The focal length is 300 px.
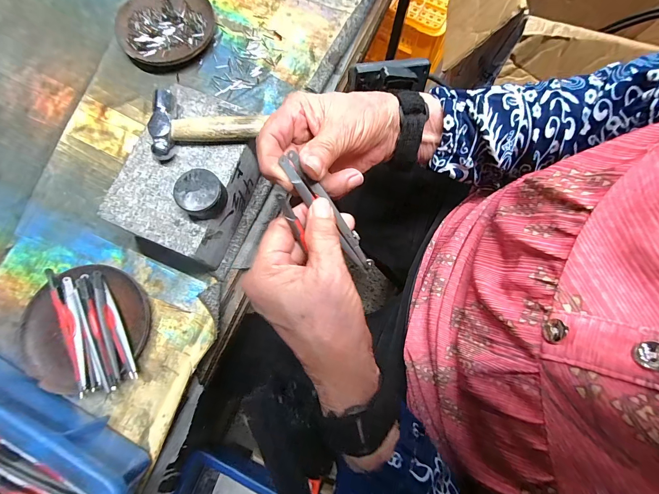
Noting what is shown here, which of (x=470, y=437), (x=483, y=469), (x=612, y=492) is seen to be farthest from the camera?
(x=470, y=437)

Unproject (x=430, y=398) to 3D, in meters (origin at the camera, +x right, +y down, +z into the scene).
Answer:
(0.086, 0.130, 0.257)

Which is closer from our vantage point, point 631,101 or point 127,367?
point 631,101

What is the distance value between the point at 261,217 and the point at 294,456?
0.221m

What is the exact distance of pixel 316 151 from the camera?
0.648 ft

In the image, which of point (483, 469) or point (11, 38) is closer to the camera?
point (483, 469)

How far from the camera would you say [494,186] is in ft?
1.003

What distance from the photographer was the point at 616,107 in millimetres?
226

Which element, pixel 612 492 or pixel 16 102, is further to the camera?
pixel 16 102

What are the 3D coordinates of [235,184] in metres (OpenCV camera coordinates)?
(-0.087, -0.058, 0.278)

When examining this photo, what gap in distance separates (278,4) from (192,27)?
11.2 cm

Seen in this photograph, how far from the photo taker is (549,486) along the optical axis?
0.138m

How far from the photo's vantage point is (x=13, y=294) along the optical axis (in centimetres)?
30.2

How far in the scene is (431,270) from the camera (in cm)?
28.1

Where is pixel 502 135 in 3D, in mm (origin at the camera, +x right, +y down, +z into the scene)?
(146, -94, 253)

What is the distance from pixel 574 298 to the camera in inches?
6.12

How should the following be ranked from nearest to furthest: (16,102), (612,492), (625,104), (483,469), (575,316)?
(612,492)
(575,316)
(483,469)
(625,104)
(16,102)

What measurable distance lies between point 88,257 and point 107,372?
0.120 metres

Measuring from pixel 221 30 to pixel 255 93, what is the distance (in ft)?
0.329

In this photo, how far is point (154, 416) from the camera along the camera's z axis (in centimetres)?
27.5

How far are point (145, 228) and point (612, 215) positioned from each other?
12.51 inches

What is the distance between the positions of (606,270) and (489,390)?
0.091 m

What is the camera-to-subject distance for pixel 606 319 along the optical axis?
0.471 ft
